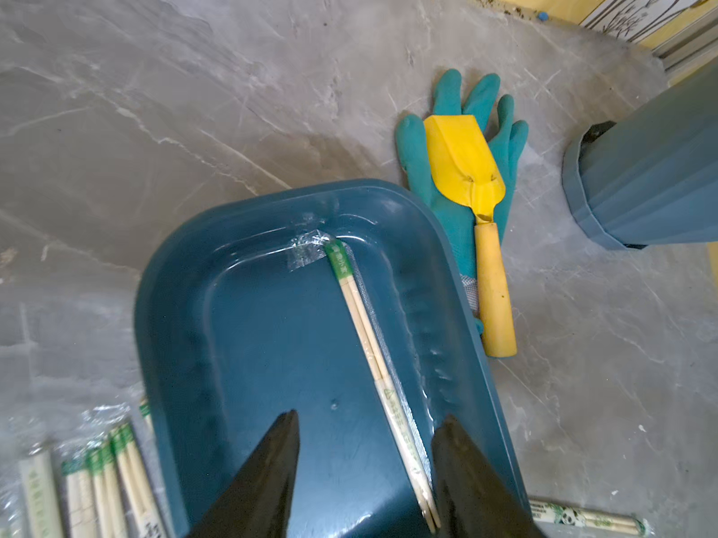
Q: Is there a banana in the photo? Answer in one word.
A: No
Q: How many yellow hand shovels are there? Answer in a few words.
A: One yellow shovel.
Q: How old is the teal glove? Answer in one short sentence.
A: I can't tell the glove's age from the photo.
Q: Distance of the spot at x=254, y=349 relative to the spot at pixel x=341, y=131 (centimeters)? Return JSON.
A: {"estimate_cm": 17.0}
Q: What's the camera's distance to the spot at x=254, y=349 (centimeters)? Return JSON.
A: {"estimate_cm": 19.8}
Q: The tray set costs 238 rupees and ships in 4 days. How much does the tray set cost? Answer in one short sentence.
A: The tray set costs 238 rupees.
